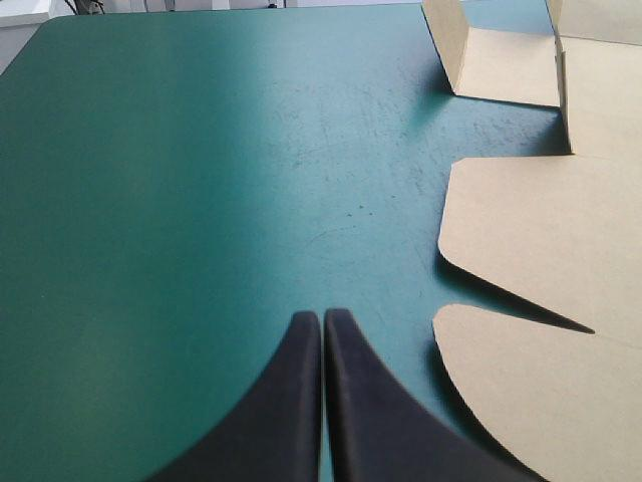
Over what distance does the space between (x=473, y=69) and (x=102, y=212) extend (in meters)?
0.428

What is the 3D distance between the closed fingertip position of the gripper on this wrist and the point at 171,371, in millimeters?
202

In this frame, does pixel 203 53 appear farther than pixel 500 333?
Yes

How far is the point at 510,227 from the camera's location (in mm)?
378

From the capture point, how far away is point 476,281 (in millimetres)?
341

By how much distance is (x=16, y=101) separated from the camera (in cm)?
52.8

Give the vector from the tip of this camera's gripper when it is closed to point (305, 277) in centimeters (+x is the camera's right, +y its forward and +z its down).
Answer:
(-1.0, 22.4, 1.1)

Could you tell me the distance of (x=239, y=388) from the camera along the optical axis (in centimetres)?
28.4

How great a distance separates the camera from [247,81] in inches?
22.11

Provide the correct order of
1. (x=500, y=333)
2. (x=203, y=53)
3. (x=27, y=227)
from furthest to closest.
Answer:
(x=203, y=53) > (x=27, y=227) > (x=500, y=333)

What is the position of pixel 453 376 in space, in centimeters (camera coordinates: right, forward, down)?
(7.8, 28.6, 9.1)

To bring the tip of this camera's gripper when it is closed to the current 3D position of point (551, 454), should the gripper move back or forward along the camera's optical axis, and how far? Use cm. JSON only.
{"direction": "forward", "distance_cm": 13.4}

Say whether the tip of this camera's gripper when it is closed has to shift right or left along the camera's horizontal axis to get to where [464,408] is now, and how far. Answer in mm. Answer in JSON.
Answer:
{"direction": "right", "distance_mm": 79}

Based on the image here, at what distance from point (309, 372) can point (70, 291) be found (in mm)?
300

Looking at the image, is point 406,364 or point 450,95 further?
point 450,95

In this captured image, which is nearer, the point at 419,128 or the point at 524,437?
the point at 524,437

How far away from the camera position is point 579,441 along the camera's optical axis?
258 millimetres

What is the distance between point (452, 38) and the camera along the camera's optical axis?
1.862 ft

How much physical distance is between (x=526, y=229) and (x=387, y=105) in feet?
0.682

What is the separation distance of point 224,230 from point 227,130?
0.144 metres

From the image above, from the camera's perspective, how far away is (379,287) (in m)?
0.337

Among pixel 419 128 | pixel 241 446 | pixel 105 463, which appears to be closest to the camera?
pixel 241 446

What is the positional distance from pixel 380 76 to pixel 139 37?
12.70 inches

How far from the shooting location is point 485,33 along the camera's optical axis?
65.1cm

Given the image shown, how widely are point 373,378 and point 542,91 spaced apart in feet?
1.739

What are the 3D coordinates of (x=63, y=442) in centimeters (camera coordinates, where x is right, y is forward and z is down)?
(-13.3, 26.3, 11.9)

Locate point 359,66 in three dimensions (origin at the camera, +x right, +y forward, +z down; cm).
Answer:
(5.0, 58.7, -17.7)
